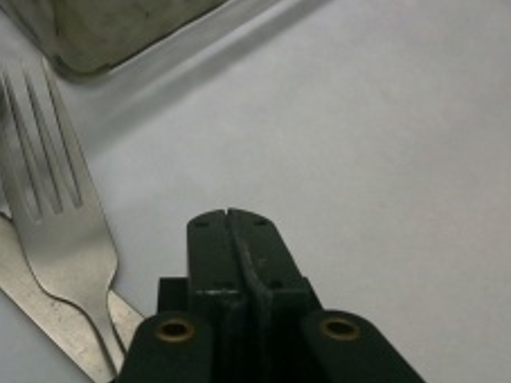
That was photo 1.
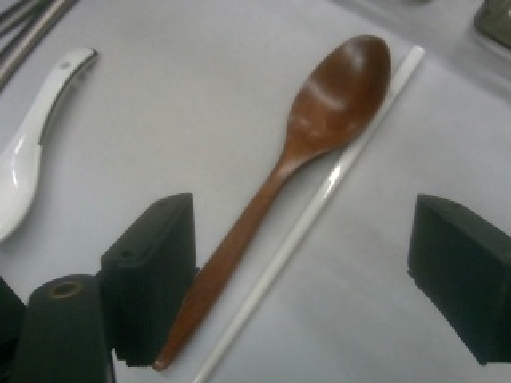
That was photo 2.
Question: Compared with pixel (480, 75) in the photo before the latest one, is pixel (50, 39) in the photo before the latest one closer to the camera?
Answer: yes

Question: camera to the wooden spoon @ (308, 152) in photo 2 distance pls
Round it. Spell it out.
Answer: six inches

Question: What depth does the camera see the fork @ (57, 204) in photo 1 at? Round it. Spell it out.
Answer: five inches

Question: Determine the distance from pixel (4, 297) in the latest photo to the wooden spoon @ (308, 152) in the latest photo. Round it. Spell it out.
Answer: seven inches

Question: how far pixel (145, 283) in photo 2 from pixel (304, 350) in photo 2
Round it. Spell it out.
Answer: four inches

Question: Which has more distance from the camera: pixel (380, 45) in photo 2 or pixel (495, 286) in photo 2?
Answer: pixel (380, 45) in photo 2

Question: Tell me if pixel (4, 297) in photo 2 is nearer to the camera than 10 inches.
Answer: yes

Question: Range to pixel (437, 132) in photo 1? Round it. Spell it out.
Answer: eight inches

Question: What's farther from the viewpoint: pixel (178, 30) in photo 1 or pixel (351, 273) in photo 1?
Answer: pixel (178, 30) in photo 1

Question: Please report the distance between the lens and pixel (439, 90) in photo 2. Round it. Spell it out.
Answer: seven inches

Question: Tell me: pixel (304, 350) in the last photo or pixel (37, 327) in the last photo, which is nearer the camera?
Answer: pixel (37, 327) in the last photo

